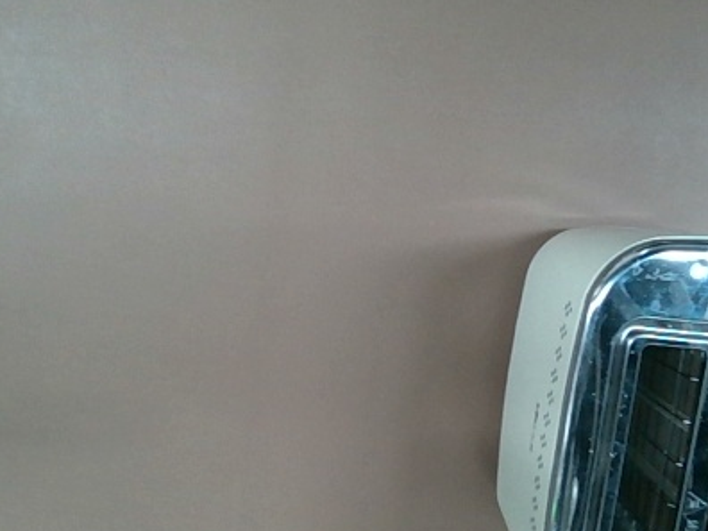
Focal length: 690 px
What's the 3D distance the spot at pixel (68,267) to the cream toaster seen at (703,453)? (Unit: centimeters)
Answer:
46.1 centimetres
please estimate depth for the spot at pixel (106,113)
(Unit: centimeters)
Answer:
53.3 centimetres
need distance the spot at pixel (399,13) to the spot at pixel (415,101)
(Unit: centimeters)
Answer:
6.3 centimetres
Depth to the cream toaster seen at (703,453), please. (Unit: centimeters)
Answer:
35.8 centimetres
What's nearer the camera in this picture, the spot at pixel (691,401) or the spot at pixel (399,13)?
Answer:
the spot at pixel (691,401)
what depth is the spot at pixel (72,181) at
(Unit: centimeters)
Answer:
53.9 centimetres
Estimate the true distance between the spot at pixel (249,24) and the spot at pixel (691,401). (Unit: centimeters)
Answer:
39.3 centimetres
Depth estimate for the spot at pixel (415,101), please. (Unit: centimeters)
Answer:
52.4 centimetres
